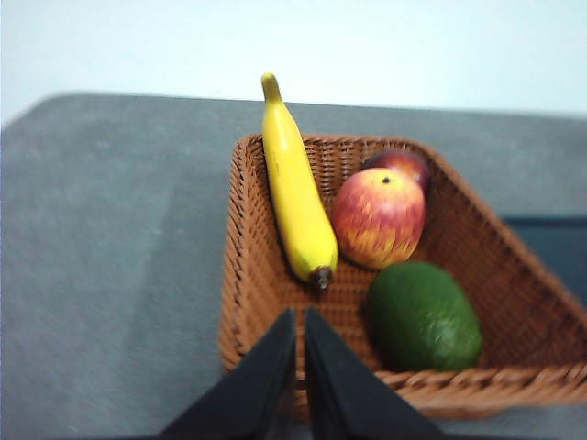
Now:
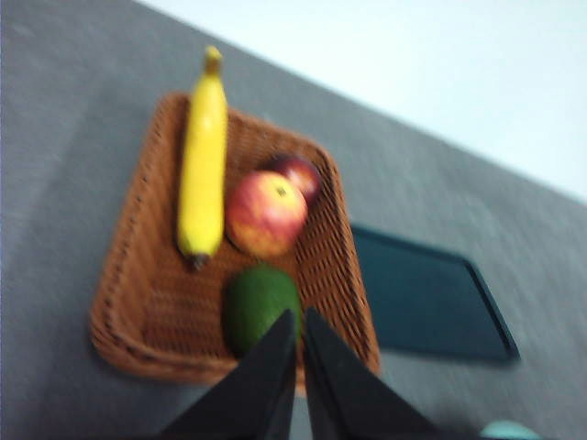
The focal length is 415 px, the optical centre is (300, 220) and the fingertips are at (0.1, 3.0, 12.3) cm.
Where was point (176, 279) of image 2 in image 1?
[302, 310]
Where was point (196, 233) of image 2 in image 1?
[310, 248]
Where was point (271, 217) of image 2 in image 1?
[386, 209]
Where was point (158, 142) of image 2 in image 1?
[242, 176]
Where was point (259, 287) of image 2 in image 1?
[404, 280]
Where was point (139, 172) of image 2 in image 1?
[233, 204]
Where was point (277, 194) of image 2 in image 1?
[384, 184]
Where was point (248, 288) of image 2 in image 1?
[390, 287]
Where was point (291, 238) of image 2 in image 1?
[417, 232]
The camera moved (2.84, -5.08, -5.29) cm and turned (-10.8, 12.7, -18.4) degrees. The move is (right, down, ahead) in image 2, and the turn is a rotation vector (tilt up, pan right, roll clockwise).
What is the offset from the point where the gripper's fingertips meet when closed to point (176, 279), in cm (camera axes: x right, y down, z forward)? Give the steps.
In image 1: (302, 310)
Lens distortion: small
With the camera's turn undone = (302, 310) rotated by (10.8, -12.7, 18.4) degrees = (194, 214)
Parallax in y = 214 − 279 = -65 px
Pixels from centre = 214 − 220 = -6 px
Depth = (focal length × move down − pixels from centre × move ahead) ÷ parallax = (415 × (-5.08) − (-6) × (-5.29)) ÷ (-65) = (-2108.2 − 31.74) ÷ (-65) = -2139.94 ÷ (-65) = 32.9 cm
Right of the camera = (x − centre x) × depth ÷ focal length = (176 − 300) × 32.9 ÷ 415 = -9.8 cm
Down from the camera = (y − centre y) × depth ÷ focal length = (279 − 220) × 32.9 ÷ 415 = 4.7 cm
From the fingertips = (right, down, depth) − fingertips = (-9.8, 4.7, 32.9) − (0.1, 3.0, 12.3) = (-9.9, 1.7, 20.6) cm
If I closed now, would that point be between the fingertips? no
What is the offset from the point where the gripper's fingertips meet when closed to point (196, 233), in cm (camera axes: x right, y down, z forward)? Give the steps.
In image 1: (310, 248)
Lens distortion: small
With the camera's turn undone = (310, 248) rotated by (10.8, -12.7, 18.4) degrees = (221, 157)
Parallax in y = 157 − 233 = -76 px
Pixels from centre = 157 − 220 = -63 px
Depth = (focal length × move down − pixels from centre × move ahead) ÷ parallax = (415 × (-5.08) − (-63) × (-5.29)) ÷ (-76) = (-2108.2 − 333.27) ÷ (-76) = -2441.47 ÷ (-76) = 32.1 cm
Right of the camera = (x − centre x) × depth ÷ focal length = (196 − 300) × 32.1 ÷ 415 = -8.0 cm
Down from the camera = (y − centre y) × depth ÷ focal length = (233 − 220) × 32.1 ÷ 415 = 1.0 cm
From the fingertips = (right, down, depth) − fingertips = (-8.0, 1.0, 32.1) − (0.1, 3.0, 12.3) = (-8.1, -2.0, 19.8) cm
If I closed now, would that point be between the fingertips? no
